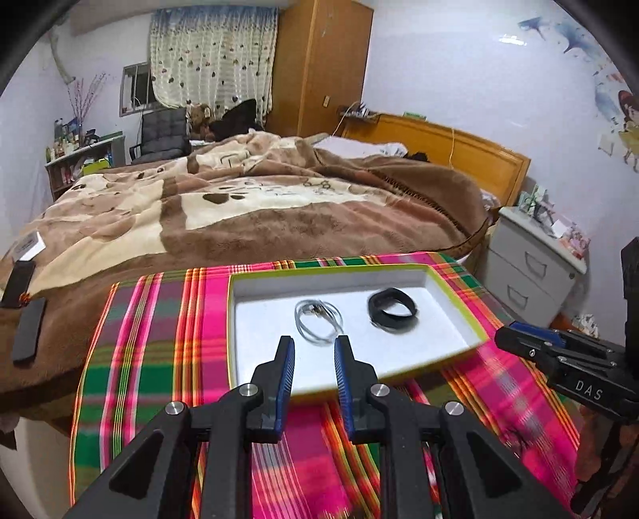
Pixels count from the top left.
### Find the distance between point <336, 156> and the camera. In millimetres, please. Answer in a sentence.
The distance between the lens and point <336, 156> is 1222 mm.

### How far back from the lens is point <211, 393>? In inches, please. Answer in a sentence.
The distance between the lens and point <211, 393> is 7.4 in.

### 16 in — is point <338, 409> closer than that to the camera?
yes

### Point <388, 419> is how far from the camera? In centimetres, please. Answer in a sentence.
From where the picture was taken, point <388, 419> is about 6.4 cm away.

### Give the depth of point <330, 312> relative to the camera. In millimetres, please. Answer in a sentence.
Point <330, 312> sits 278 mm from the camera.

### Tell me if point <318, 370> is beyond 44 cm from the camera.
no

